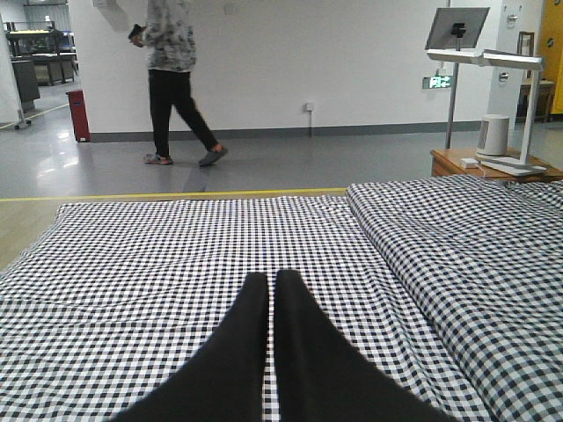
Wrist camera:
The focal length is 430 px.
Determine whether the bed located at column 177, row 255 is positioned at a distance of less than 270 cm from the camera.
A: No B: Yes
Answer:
B
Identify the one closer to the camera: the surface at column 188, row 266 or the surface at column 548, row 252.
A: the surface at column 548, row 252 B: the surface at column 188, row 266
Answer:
A
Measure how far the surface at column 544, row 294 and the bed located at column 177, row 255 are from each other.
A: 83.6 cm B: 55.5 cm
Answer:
A
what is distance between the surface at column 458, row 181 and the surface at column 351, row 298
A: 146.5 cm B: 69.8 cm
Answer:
B
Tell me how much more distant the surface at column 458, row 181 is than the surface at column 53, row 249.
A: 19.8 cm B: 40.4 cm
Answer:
A
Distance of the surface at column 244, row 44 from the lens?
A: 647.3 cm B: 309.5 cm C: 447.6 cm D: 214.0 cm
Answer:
C
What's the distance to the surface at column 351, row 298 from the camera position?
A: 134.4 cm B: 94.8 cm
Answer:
B
